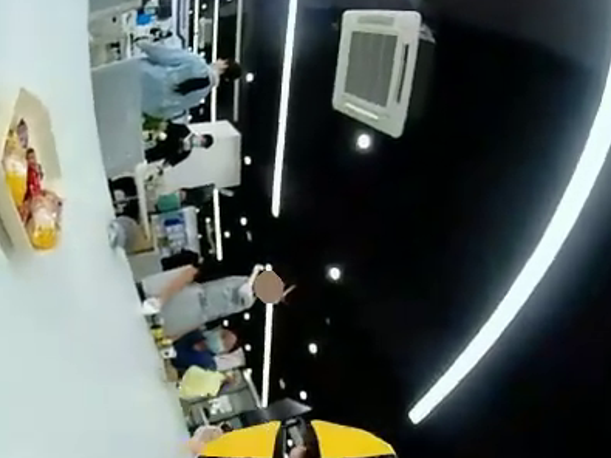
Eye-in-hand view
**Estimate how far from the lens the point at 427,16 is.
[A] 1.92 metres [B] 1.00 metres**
A

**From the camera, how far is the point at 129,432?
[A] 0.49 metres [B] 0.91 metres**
A

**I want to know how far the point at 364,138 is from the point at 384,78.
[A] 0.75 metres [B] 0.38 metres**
A

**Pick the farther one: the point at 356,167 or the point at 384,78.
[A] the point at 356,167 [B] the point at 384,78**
A

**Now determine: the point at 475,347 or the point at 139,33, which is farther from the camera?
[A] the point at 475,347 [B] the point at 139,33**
B

